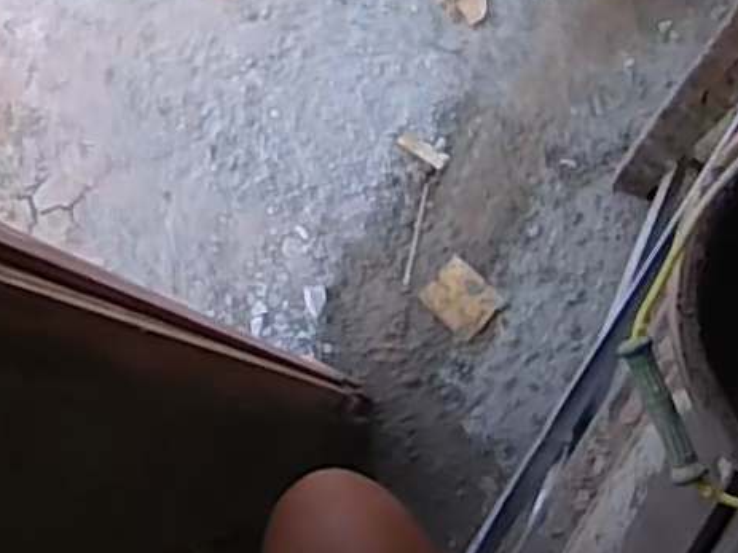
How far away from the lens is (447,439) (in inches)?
73.08

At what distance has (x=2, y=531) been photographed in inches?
29.50

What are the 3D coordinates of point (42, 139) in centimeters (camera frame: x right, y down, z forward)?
(-66.4, -27.8, 200.5)

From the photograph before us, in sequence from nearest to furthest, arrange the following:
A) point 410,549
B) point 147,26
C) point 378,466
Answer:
point 410,549, point 378,466, point 147,26

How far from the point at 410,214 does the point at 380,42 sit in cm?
36.0

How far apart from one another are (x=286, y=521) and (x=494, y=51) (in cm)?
148.4

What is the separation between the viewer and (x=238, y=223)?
1.942m

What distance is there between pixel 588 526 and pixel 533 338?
1192 mm

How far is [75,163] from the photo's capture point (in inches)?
78.57

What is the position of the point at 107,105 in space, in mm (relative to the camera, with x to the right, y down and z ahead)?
(-535, -350, 2017)

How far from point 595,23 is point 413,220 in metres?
0.547

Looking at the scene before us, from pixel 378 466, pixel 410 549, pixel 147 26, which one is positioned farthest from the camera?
pixel 147 26

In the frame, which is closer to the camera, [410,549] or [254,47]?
[410,549]

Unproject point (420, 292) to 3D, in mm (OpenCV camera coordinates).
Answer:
(102, 32, 1904)

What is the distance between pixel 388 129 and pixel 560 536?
1.379 m

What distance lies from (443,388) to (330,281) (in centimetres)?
30.6

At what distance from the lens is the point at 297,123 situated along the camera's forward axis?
197.6cm

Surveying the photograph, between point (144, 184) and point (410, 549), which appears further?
point (144, 184)

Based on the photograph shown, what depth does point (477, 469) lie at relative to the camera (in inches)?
72.45

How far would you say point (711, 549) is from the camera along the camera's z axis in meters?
0.655

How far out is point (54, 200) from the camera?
1977mm

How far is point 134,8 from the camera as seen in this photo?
204.5 cm

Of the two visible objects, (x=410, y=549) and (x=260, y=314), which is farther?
(x=260, y=314)
